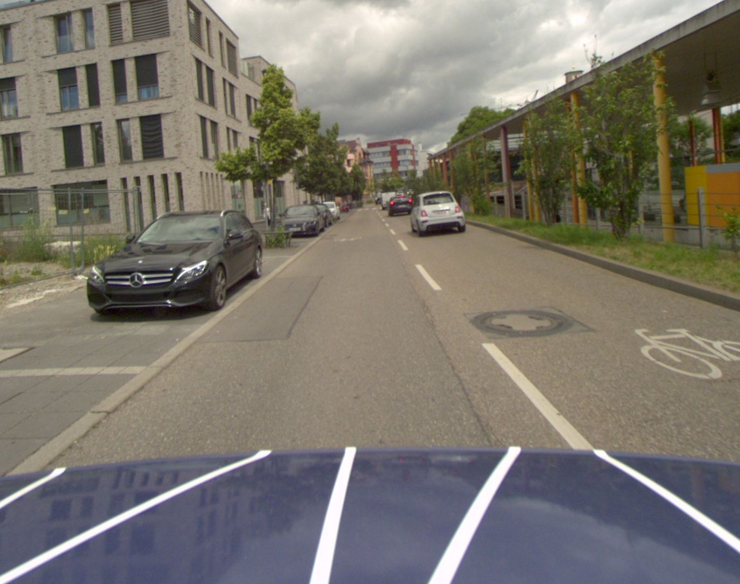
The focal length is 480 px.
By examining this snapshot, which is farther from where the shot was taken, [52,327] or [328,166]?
[328,166]

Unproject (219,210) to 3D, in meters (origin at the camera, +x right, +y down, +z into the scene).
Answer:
(-9.40, -5.07, 29.24)

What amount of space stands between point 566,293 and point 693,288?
1.63 m

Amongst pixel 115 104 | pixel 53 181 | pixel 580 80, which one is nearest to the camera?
pixel 580 80

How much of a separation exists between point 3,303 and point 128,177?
65.9ft

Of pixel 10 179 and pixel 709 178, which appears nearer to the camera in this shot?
pixel 709 178

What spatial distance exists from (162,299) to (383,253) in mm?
8378

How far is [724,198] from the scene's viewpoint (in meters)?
11.9

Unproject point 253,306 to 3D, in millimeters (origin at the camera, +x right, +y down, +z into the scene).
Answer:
(-1920, 213, 7958)

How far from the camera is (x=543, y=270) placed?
9.66 metres

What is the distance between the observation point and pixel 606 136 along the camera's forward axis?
32.0 feet

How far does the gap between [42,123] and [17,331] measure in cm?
2664

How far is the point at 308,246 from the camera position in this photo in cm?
1721

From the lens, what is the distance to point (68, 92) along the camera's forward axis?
1032 inches

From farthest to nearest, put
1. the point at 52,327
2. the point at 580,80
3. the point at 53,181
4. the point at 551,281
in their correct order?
the point at 53,181
the point at 580,80
the point at 551,281
the point at 52,327

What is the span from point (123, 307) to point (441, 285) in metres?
5.23

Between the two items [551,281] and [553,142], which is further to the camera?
[553,142]

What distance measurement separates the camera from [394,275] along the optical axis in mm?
10462

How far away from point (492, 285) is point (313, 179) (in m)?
26.0

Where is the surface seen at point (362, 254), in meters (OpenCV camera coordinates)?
(-0.28, -1.14, 14.27)

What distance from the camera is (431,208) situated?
52.2 ft

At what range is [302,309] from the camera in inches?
300

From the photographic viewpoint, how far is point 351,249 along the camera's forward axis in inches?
614
